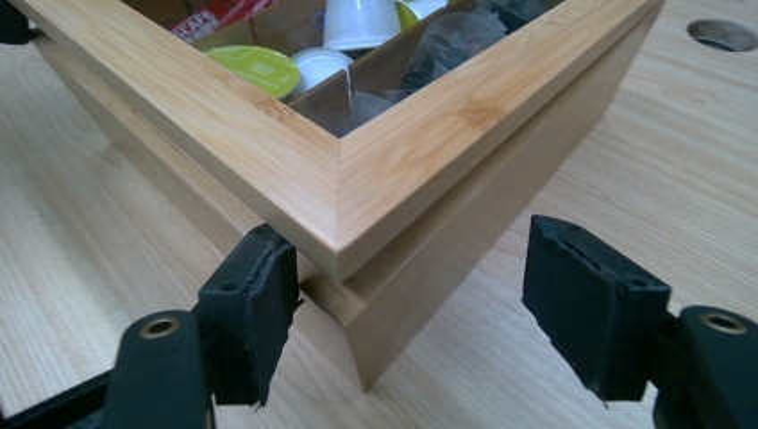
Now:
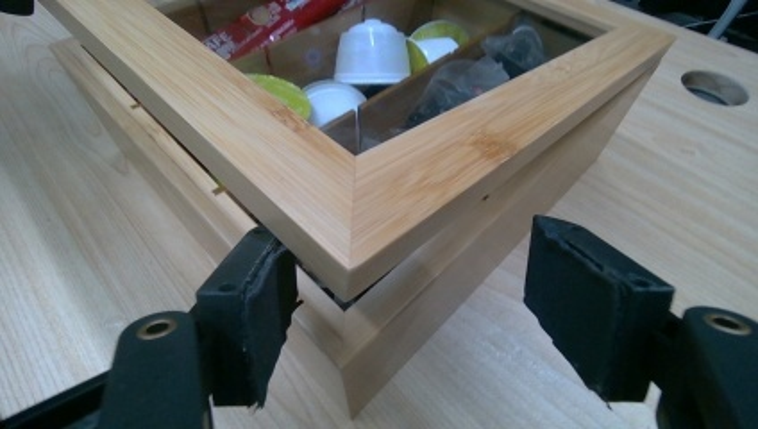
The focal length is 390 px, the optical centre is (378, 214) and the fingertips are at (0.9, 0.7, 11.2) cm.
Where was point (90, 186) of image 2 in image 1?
[82, 179]
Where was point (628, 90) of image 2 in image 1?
[622, 42]
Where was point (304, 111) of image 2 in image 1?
[292, 78]
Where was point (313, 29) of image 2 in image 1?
out of view
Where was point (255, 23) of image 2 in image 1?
out of view
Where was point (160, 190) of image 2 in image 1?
[153, 177]
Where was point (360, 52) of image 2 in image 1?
[348, 17]
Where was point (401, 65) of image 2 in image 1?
[391, 25]
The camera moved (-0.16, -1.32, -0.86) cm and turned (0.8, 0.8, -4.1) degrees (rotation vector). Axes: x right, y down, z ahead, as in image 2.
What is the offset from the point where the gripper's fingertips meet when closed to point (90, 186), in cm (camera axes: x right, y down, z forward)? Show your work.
In image 1: (82, 179)
Lens distortion: small
Corrected for the turn = (82, 179) rotated by (-0.8, -0.8, 4.1) degrees = (77, 163)
Parallax in y = 163 − 186 = -23 px
Pixels from centre = 163 − 214 = -51 px
Depth = (focal length × move down − pixels from centre × move ahead) ÷ parallax = (390 × (-1.32) − (-51) × (-0.86)) ÷ (-23) = (-514.8 − 43.86) ÷ (-23) = -558.66 ÷ (-23) = 24.3 cm
Right of the camera ≈ -18.2 cm
Down from the camera ≈ -1.7 cm
From the fingertips = (right, down, depth) − fingertips = (-18.2, -1.7, 24.3) − (0.9, 0.7, 11.2) = (-19.1, -2.4, 13.1) cm
Would closing now pinch that exact spot? no
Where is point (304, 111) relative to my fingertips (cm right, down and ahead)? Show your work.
In image 1: (292, 78)
Lens distortion: small
Corrected for the turn = (292, 78) rotated by (-0.8, -0.8, 4.1) degrees = (296, 78)
Parallax in y = 78 − 111 = -33 px
Pixels from centre = 78 − 214 = -136 px
Depth = (focal length × move down − pixels from centre × move ahead) ÷ parallax = (390 × (-1.32) − (-136) × (-0.86)) ÷ (-33) = (-514.8 − 116.96) ÷ (-33) = -631.76 ÷ (-33) = 19.1 cm
Right of the camera = (x − centre x) × depth ÷ focal length = (304 − 378) × 19.1 ÷ 390 = -3.6 cm
Down from the camera = (y − centre y) × depth ÷ focal length = (111 − 214) × 19.1 ÷ 390 = -5.0 cm
From the fingertips = (right, down, depth) − fingertips = (-3.6, -5.0, 19.1) − (0.9, 0.7, 11.2) = (-4.5, -5.7, 7.9) cm
Would closing now pinch that exact spot? no
